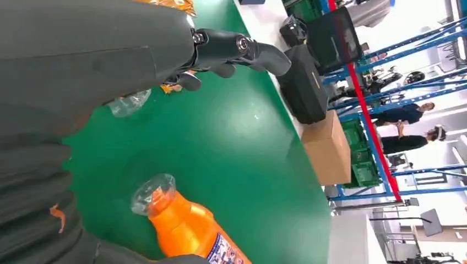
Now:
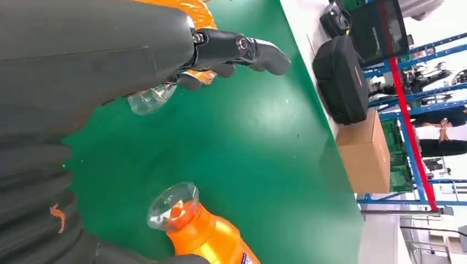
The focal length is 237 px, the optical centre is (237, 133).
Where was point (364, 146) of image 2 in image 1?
[325, 142]
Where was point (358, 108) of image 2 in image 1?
[317, 108]
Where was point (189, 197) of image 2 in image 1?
[167, 184]
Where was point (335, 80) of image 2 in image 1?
[295, 84]
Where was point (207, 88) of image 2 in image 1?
[178, 94]
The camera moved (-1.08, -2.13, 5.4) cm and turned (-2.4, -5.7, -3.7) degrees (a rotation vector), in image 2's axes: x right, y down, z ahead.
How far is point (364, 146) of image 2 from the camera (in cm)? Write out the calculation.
In image 1: (325, 142)
Lens distortion: small
Corrected for the turn = (325, 142) rotated by (2.4, 5.7, 3.7) degrees = (352, 139)
Shift in x = 352 - 364 = -12 px
Pixels from centre = 352 - 237 = 115 px
Depth = (focal length · move right - pixels from centre · move ahead) / shift = (237 · (-1.08) - 115 · 5.4) / (-12) = (-255.96 - 621) / (-12) = -876.96 / (-12) = 73.1 cm
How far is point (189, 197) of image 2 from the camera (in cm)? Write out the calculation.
In image 1: (167, 184)
Lens distortion: small
Corrected for the turn = (167, 184) rotated by (2.4, 5.7, 3.7) degrees = (190, 169)
Shift in y = 169 - 197 = -28 px
Pixels from centre = 169 - 133 = 36 px
Depth = (focal length · move down - pixels from centre · move ahead) / shift = (237 · (-2.13) - 36 · 5.4) / (-28) = (-504.81 - 194.4) / (-28) = -699.21 / (-28) = 25.0 cm
